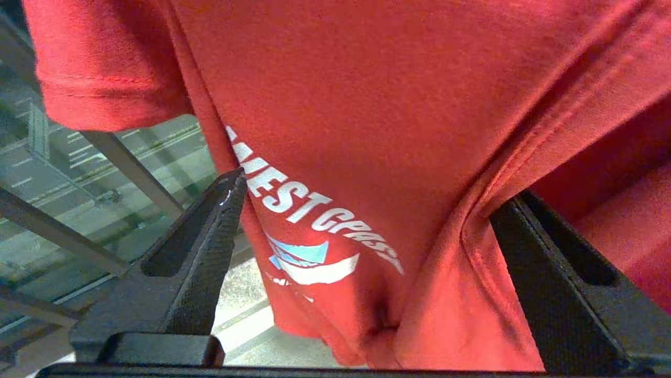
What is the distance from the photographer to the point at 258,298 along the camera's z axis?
0.638 metres

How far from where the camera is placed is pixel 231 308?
63.1 centimetres
